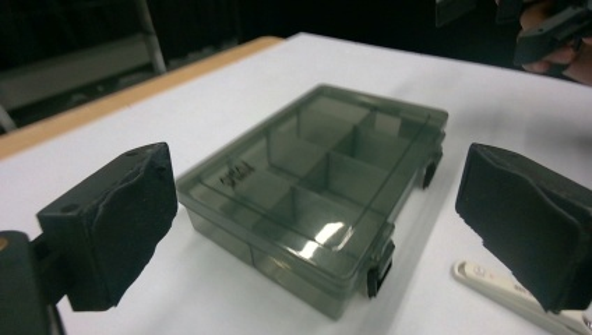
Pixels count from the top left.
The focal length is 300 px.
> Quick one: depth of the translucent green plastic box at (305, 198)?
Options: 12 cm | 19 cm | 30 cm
19 cm
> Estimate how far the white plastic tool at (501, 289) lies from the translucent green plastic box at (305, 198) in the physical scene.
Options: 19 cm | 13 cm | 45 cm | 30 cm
13 cm
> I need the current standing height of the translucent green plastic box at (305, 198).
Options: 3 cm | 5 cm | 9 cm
5 cm
